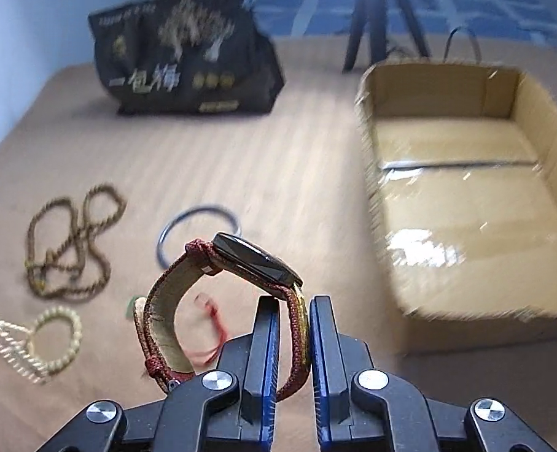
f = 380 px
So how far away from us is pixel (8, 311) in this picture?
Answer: Maybe 28.6cm.
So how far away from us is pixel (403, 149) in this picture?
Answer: Maybe 32.1cm.
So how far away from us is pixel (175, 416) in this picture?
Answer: Maybe 6.8cm.
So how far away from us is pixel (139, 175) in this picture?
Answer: Maybe 37.5cm.
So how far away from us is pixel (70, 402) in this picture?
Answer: Maybe 22.5cm.
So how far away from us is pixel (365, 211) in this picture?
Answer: Maybe 29.2cm.
